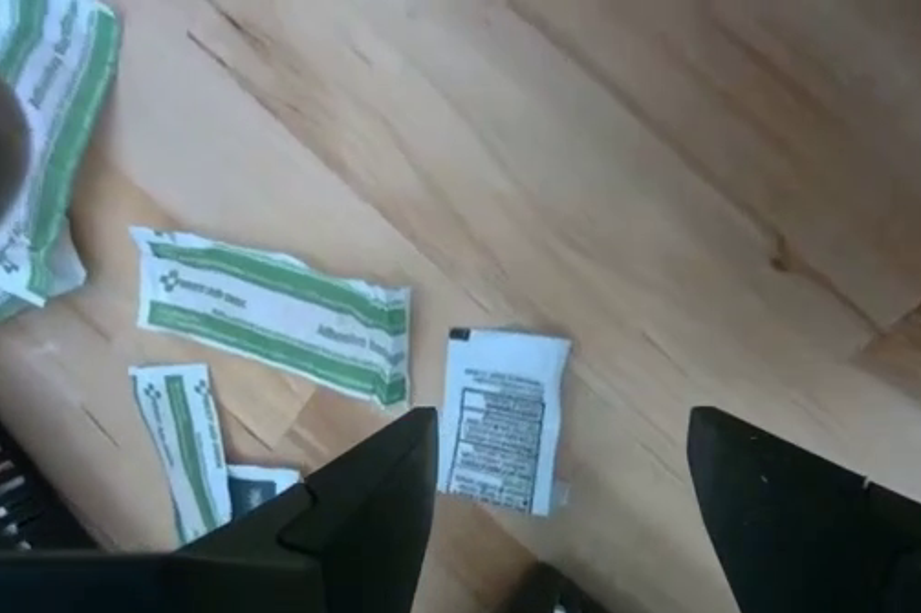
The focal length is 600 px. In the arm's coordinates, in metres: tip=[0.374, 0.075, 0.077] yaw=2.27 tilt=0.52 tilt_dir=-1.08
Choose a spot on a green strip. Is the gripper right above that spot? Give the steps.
Green strip: at (169, 317)
Going straight down, the gripper lands at: (624, 389)
Error right in the picture ~ -0.124 m
Error up in the picture ~ 0.011 m
Picture right, in the arm's axes = (cos(yaw), sin(yaw)) = (cos(2.27), sin(2.27)) = (-0.644, 0.765)
Picture up, in the arm's axes = (-sin(yaw), cos(yaw)) = (-0.765, -0.644)
Move = error right * picture right + error up * picture up = -0.124 * (-0.644, 0.765) + 0.011 * (-0.765, -0.644) = (0.071, -0.102) m
Goal = tip + move = (0.374, 0.075) + (0.071, -0.102) = (0.445, -0.027) m
Length of the move = sqrt(0.071**2 + (-0.102)**2) = 0.124 m
Lined up (within 0.02 m)? 0.124 >= 0.02, so no
